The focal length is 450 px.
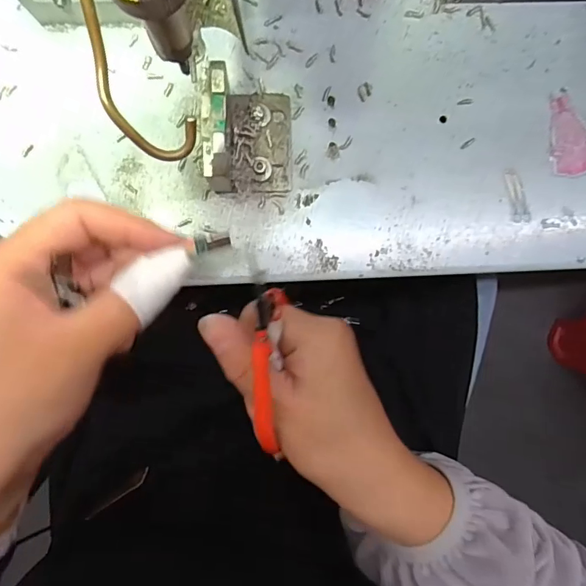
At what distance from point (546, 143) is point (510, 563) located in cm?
21.3

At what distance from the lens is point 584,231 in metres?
0.244

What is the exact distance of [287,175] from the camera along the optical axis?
23.6 cm

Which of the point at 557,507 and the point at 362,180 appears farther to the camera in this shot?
the point at 557,507

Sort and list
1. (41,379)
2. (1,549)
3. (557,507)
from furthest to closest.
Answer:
(557,507) → (1,549) → (41,379)

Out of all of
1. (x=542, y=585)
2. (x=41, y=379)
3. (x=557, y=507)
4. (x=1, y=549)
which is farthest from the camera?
(x=557, y=507)

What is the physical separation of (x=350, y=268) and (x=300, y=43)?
12.1 centimetres

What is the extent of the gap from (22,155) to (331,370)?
188mm

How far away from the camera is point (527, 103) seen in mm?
241

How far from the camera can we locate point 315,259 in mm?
240

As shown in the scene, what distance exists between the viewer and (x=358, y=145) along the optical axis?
9.41 inches

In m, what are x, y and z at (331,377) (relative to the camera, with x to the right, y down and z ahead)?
(0.017, 0.038, 0.203)

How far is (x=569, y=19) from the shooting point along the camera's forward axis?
0.797 feet

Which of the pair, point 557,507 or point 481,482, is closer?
point 481,482

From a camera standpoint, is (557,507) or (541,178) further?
(557,507)

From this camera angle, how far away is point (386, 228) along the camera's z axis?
0.792 ft

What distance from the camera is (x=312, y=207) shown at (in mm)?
239

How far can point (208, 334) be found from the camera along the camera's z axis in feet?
0.635

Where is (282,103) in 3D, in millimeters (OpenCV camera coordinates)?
(-6, -99, 236)

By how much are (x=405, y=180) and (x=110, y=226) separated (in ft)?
0.497

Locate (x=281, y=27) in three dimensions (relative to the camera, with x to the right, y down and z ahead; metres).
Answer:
(-0.006, -0.138, 0.235)

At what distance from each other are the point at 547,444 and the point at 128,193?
120.3 centimetres
